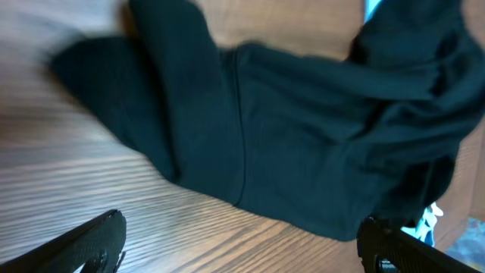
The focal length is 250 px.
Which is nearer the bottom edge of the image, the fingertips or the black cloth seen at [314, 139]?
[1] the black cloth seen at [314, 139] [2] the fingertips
[2] the fingertips
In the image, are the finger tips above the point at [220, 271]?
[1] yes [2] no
[1] yes
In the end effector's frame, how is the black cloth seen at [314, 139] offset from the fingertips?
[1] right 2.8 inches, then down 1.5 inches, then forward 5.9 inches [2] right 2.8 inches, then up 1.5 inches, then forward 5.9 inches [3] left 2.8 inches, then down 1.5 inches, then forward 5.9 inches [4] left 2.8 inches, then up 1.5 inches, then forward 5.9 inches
[1] right 2.8 inches, then down 1.5 inches, then forward 5.9 inches
